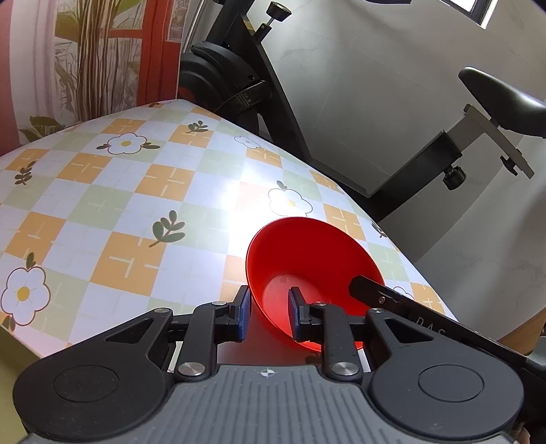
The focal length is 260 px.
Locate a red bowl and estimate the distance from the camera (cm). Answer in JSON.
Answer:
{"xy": [310, 270], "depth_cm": 22.5}

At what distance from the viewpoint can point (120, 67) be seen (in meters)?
0.403

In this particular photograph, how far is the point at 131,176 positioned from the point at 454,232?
2.778ft

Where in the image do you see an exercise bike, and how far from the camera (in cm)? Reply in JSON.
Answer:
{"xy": [419, 168], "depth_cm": 47.3}

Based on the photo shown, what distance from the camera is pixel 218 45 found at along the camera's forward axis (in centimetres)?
55.3

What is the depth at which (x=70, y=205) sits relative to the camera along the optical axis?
21.1 centimetres

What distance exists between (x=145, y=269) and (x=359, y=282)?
0.175 meters

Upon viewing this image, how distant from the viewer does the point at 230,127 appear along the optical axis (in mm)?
419

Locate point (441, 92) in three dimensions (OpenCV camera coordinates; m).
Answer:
(0.504, -0.389, 0.588)

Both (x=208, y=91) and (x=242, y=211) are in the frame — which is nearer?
(x=242, y=211)

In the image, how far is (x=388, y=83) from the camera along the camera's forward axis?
0.657 meters

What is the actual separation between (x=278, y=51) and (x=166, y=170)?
71.5cm

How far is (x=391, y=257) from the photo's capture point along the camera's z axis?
310 millimetres

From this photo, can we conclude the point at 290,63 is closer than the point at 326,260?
No

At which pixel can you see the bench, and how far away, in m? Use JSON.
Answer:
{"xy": [134, 204], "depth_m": 0.240}

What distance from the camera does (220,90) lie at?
0.606 metres

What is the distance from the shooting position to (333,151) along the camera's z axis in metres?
0.853

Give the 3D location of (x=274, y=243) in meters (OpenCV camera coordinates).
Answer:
(0.002, 0.017, 0.208)

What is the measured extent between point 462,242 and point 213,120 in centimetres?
71.1

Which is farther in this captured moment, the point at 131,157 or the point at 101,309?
the point at 131,157
